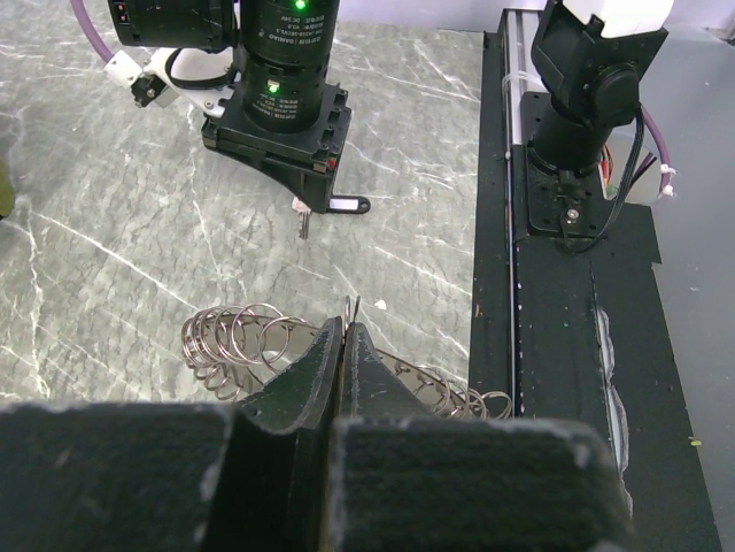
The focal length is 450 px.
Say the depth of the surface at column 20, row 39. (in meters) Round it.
0.57 m.
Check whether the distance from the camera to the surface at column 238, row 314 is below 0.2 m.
Nope.
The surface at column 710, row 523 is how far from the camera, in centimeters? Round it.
28 cm.
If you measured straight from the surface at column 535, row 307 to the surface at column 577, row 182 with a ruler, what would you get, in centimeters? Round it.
14 cm.
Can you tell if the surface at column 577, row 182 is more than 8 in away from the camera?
Yep.
